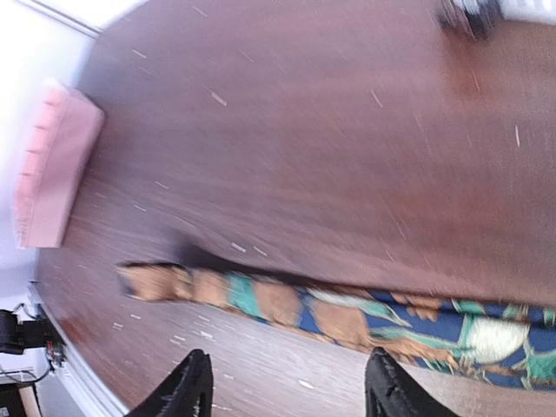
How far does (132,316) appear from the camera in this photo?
316mm

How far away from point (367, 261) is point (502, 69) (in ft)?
0.58

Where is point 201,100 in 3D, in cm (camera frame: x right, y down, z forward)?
(-9.0, -11.7, 30.3)

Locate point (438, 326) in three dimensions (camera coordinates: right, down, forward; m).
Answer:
(0.095, 0.073, 0.152)

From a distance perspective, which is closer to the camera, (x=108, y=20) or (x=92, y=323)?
(x=92, y=323)

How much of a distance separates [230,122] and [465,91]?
208mm

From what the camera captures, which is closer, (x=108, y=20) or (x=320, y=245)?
(x=320, y=245)

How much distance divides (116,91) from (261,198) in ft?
1.25

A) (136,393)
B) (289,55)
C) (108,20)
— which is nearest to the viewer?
(289,55)

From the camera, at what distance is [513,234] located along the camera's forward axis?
147mm

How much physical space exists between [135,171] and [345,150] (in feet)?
0.90

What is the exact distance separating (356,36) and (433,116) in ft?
0.33

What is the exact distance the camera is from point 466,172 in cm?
16.8

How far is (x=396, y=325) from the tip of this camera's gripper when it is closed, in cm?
10.4

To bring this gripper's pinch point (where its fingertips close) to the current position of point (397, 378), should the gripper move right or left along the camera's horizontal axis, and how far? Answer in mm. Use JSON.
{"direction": "right", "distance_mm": 30}

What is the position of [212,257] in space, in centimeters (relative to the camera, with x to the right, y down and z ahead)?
(-6.4, 4.6, 26.1)

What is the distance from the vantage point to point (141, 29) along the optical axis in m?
0.44

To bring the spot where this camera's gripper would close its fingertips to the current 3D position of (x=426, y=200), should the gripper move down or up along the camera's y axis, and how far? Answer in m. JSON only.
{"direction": "up", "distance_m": 0.059}

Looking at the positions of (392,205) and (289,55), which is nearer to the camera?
(392,205)

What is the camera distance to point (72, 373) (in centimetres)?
40.8

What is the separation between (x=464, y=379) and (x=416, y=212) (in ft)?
0.40

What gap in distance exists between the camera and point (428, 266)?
0.17 meters

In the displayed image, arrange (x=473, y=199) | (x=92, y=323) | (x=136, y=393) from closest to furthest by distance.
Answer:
1. (x=473, y=199)
2. (x=136, y=393)
3. (x=92, y=323)

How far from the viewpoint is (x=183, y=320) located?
27.0 cm

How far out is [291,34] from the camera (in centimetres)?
25.6

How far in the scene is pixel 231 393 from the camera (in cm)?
23.1

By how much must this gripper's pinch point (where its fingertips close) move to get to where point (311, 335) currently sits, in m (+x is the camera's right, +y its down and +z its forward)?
(0.020, 0.041, 0.112)
